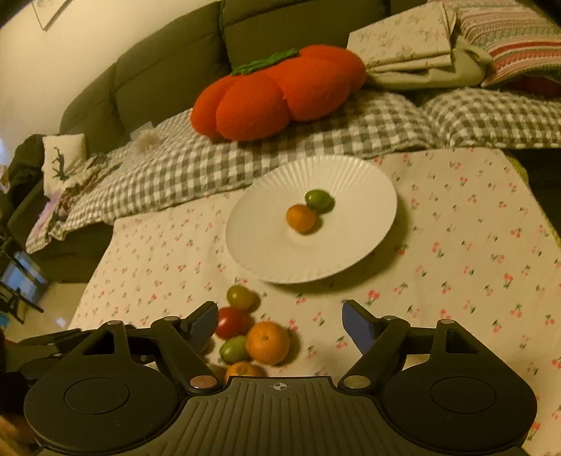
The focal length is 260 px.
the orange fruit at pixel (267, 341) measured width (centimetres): 4.2
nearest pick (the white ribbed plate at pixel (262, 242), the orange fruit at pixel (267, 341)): orange fruit
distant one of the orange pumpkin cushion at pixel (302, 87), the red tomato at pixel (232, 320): orange pumpkin cushion
